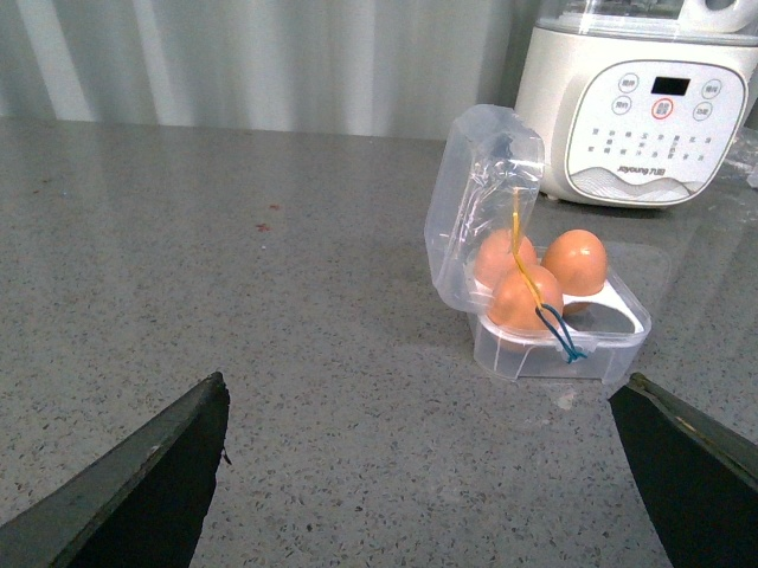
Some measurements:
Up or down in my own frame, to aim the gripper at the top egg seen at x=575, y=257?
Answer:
Move down.
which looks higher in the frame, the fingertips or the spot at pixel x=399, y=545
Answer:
The fingertips are higher in the frame.
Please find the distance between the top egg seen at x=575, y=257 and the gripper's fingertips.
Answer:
Around 23.0cm, I'd say.
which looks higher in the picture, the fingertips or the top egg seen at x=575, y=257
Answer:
The top egg seen at x=575, y=257 is higher in the picture.
